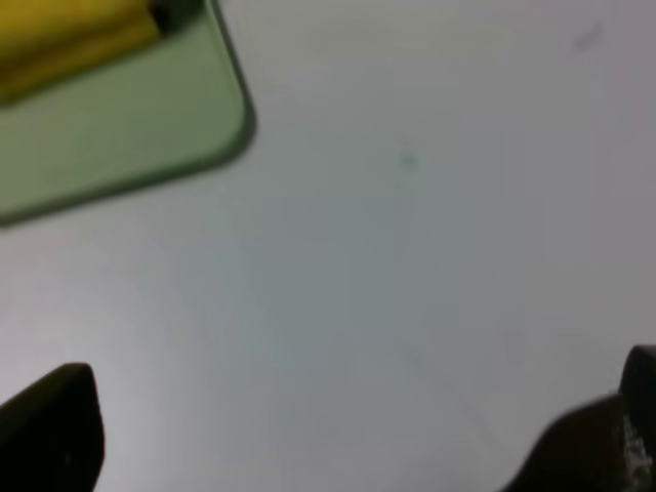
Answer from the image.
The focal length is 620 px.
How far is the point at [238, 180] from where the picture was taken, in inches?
15.1 in
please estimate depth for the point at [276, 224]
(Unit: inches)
14.8 in
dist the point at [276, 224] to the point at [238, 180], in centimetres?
3.7 cm
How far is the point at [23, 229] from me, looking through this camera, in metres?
0.372 m
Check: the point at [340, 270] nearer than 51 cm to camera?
Yes
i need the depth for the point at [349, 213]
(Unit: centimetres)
37.3 cm
